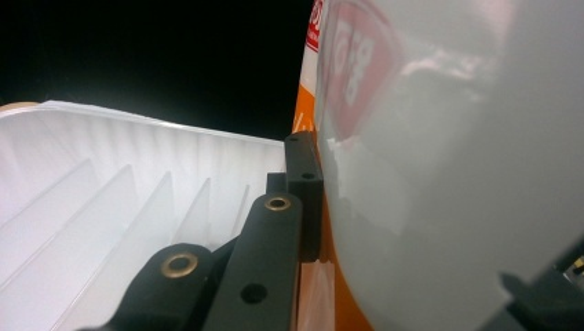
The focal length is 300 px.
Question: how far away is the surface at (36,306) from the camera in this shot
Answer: Roughly 7.0 in

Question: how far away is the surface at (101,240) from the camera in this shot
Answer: Roughly 9.0 in

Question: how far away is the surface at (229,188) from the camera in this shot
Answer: Roughly 11.6 in

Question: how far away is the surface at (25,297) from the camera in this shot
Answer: Roughly 7.1 in

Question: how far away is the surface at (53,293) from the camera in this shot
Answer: Roughly 7.4 in

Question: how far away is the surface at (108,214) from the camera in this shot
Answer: Roughly 9.8 in

